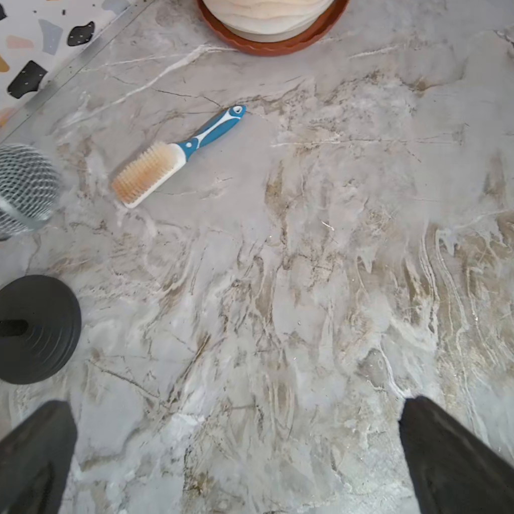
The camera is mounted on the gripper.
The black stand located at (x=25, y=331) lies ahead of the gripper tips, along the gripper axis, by 22.0 centimeters.
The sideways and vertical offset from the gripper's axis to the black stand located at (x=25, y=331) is 23.4 centimeters to the left and 17.7 centimeters down.
